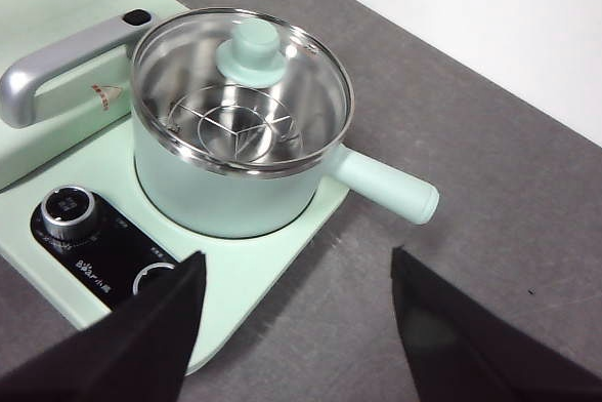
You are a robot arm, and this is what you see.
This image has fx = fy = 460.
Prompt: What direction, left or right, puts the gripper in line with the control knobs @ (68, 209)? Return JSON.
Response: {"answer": "left"}

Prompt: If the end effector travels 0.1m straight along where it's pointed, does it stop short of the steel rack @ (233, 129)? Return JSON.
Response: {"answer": true}

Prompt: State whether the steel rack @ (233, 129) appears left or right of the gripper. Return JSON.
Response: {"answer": "left"}

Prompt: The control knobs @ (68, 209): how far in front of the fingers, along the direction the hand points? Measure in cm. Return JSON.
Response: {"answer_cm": 17}

